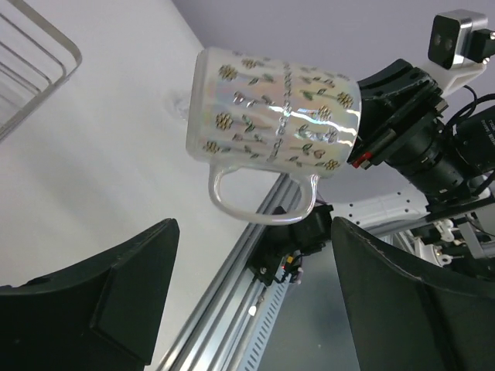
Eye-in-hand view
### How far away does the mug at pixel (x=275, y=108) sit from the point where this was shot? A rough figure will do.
around 20 centimeters

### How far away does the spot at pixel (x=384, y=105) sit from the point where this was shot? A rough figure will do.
around 27 centimeters

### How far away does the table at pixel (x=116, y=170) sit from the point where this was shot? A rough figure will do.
around 45 centimeters

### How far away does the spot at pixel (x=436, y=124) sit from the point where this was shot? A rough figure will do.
around 30 centimeters

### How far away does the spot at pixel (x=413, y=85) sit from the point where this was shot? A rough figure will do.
around 26 centimeters

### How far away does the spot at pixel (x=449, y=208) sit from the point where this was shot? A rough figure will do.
around 37 centimeters

